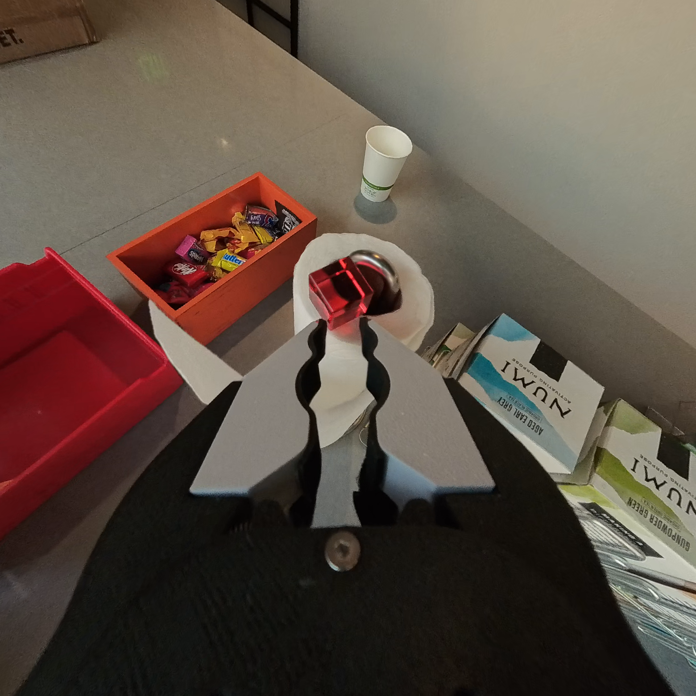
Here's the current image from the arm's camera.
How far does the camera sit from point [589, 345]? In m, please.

0.577 m

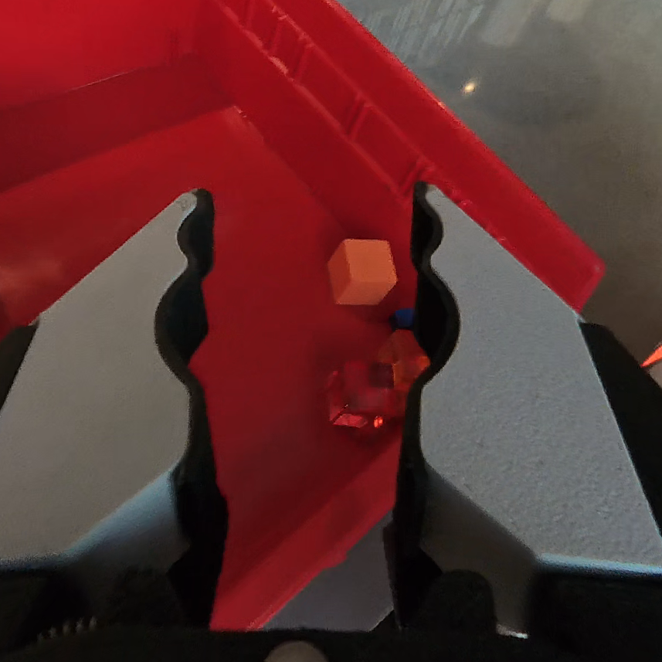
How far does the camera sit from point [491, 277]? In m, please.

0.103 m

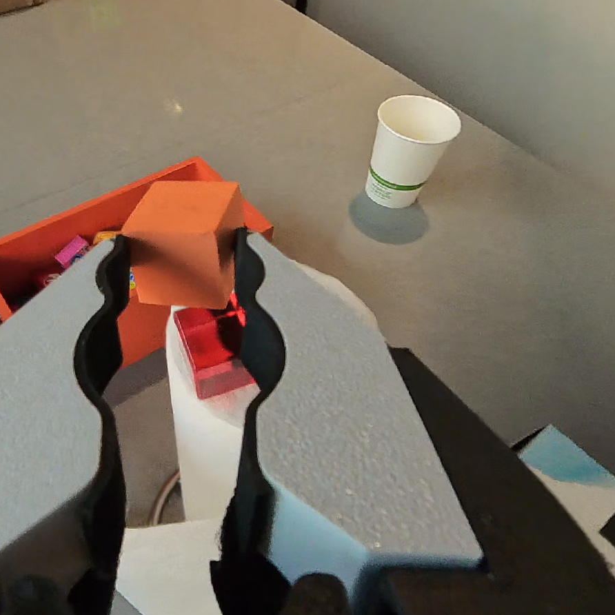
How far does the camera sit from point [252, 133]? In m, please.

0.766 m

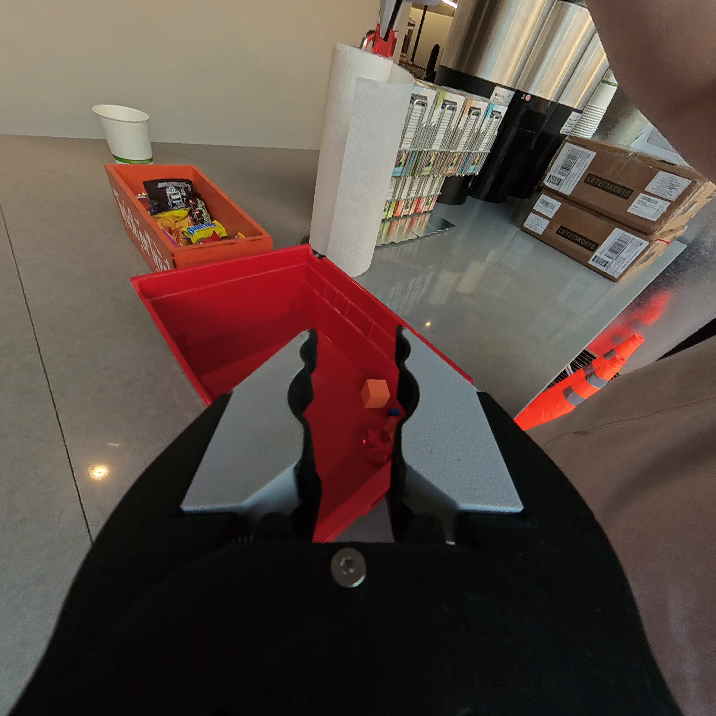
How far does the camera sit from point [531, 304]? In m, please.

0.659 m

